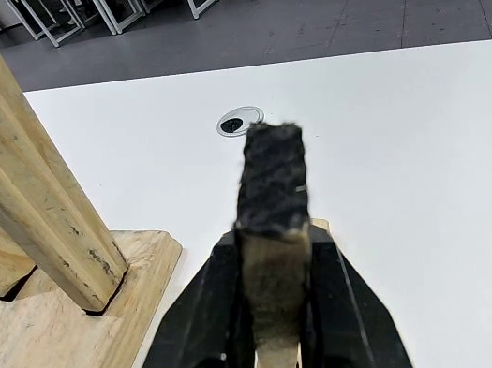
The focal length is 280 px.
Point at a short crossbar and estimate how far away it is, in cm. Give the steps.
Location: (273, 206)
Endpoints: (242, 264), (308, 264)
Size in pixels = 308 − 242 = 66 px
Physical size ≈ 1.4 cm
Depth = focal length × physical size ÷ size in pixels = 280 × 1.4 ÷ 66 = 5.9 cm
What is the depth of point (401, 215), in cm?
20.5
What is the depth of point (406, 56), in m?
0.322
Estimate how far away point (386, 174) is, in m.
0.230
